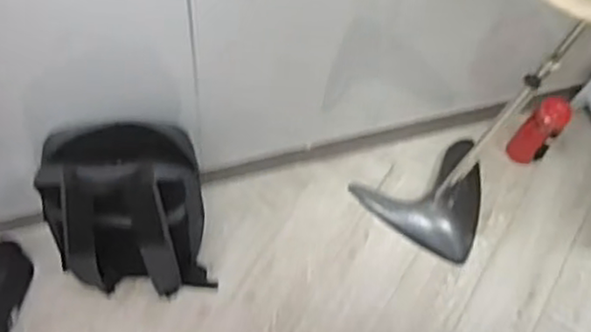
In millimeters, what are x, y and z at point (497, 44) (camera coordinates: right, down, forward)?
(498, -301, 1737)

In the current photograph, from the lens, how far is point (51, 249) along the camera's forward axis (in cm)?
148.1

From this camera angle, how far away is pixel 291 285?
1.571m

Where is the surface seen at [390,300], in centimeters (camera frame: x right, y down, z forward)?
(21.3, 30.5, 157.8)

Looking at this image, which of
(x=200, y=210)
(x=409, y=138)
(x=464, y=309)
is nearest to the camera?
(x=200, y=210)

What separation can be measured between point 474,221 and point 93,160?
91.0cm

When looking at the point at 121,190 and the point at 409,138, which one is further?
the point at 409,138

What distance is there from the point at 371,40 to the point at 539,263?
2.170 feet

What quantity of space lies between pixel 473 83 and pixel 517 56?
0.396ft

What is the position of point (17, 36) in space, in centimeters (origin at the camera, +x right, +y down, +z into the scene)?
(-51.7, -24.2, 125.0)

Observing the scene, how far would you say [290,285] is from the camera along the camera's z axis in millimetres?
1571

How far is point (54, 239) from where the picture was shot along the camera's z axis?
1457 mm

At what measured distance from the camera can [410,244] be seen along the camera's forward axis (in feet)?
5.345

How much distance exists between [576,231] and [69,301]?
1.192 m

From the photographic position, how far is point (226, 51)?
1.593 metres

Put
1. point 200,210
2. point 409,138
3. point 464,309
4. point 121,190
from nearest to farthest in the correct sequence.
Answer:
point 121,190 < point 200,210 < point 464,309 < point 409,138

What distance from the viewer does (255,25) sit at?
161.9cm

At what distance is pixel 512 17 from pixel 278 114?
610mm

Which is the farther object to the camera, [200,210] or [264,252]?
[264,252]

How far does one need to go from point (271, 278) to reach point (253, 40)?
0.558 meters

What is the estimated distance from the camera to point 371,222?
164.9cm

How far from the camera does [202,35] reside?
5.091ft

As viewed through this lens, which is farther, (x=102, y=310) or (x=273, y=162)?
(x=273, y=162)
